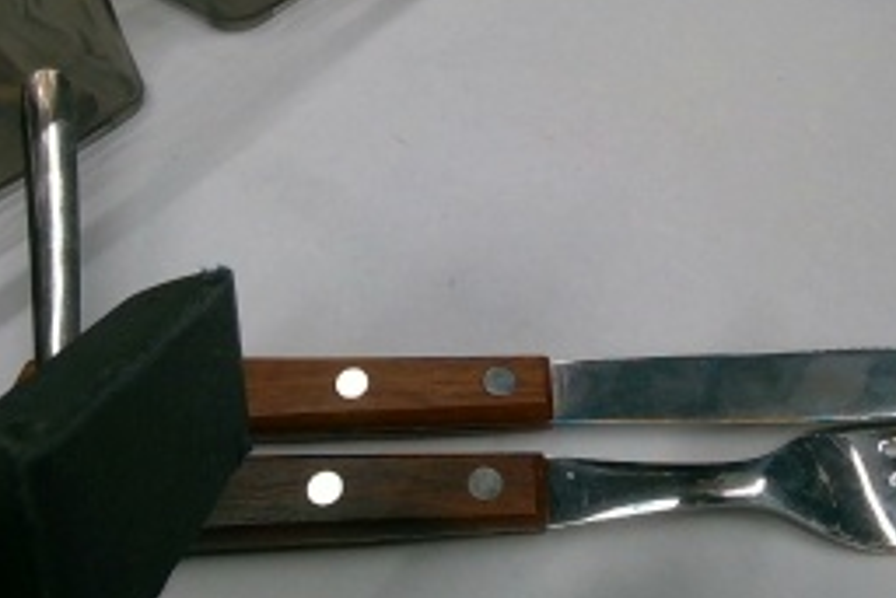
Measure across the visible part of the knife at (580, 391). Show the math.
Physical size ≈ 1.2 cm
Edge pixels: (580, 361), (581, 420)
Size in pixels = sqrt((581 - 580)^2 + (420 - 361)^2) = 59 px
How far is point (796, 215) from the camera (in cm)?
18.5
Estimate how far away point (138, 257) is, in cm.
16.8
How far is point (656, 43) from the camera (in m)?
0.224
